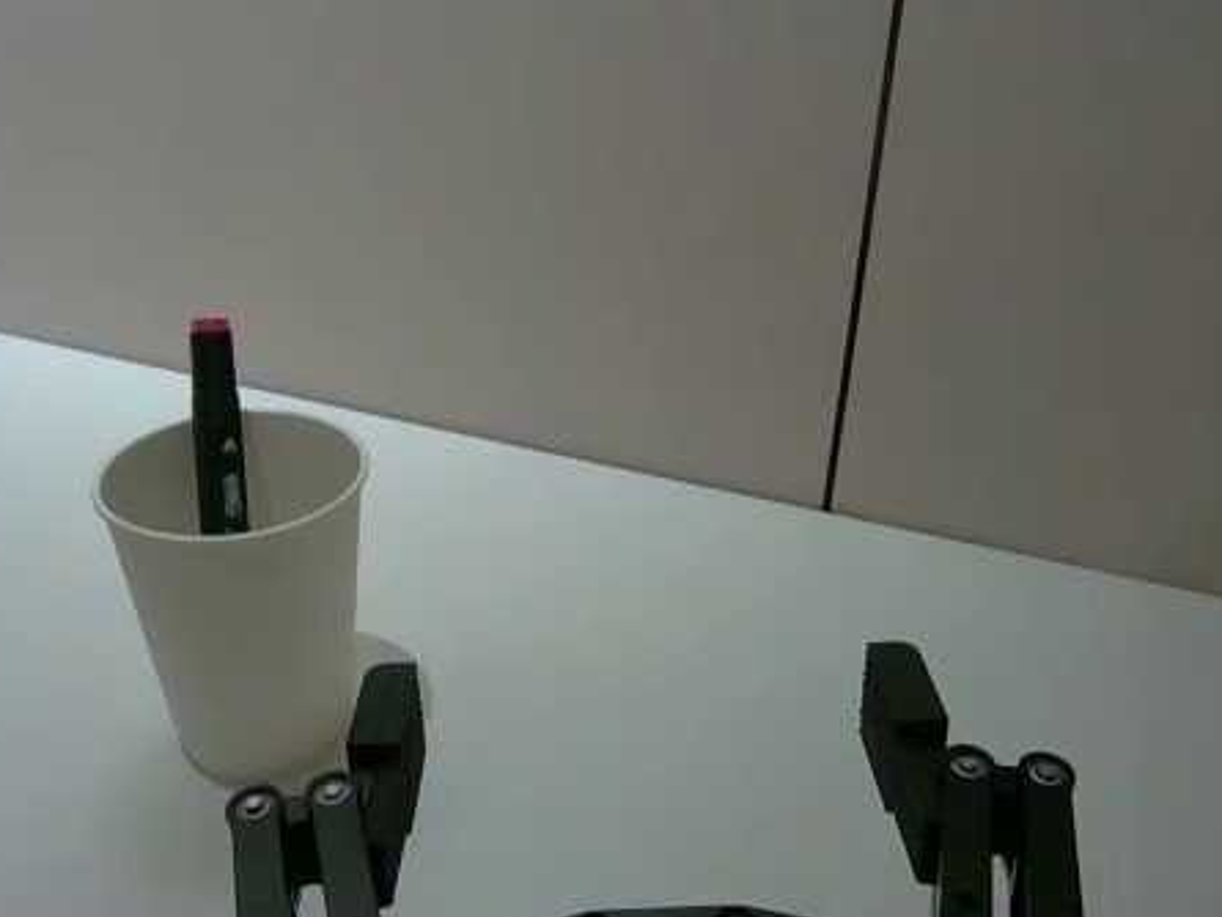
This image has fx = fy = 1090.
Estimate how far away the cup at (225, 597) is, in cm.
35.4
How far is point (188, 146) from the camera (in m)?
0.608
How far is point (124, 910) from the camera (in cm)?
34.2
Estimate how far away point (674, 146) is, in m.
0.519
